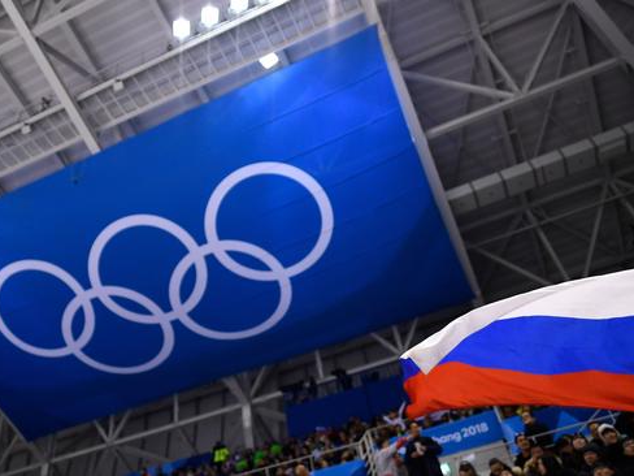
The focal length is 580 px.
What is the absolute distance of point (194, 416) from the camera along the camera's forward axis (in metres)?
20.8

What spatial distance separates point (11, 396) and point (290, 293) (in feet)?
33.2

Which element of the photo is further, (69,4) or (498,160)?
(498,160)

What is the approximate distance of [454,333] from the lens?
555 centimetres

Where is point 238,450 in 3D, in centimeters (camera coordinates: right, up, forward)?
(-270, -728, 1982)

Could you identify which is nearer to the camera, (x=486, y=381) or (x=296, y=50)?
(x=486, y=381)

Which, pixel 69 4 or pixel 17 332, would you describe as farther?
pixel 17 332

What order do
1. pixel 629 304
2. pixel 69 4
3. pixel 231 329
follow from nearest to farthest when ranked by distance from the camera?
pixel 629 304
pixel 69 4
pixel 231 329

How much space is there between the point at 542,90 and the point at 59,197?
1240cm

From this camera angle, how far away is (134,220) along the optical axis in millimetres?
15133

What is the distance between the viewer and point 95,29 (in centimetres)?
1513

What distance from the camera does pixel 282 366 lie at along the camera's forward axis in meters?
21.3

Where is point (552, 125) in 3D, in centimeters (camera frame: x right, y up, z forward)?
(691, 330, 1741)

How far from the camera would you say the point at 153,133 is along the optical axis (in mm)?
14285

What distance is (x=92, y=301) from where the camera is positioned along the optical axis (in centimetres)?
1623

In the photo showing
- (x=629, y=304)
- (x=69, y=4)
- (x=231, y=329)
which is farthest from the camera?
(x=231, y=329)

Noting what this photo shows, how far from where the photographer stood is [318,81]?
44.9 ft

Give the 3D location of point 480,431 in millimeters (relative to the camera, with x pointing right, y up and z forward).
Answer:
(3336, -3958, 12093)

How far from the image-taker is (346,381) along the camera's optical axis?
1830cm

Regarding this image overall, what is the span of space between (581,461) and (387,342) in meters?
11.2

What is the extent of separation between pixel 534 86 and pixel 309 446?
1161 centimetres

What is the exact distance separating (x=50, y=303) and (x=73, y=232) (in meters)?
2.57

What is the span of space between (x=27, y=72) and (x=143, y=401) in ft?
34.5
